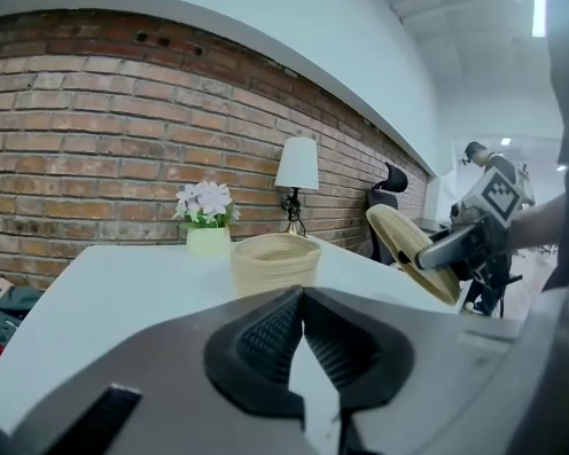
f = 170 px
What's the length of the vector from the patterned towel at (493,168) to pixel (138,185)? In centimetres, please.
I don't see the patterned towel anywhere in the frame.

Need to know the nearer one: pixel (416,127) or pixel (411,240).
Pixel (411,240) sits closer.

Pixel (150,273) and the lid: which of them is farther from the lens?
Pixel (150,273) is farther.

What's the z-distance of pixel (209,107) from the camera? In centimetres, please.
Its depth is about 45 centimeters.

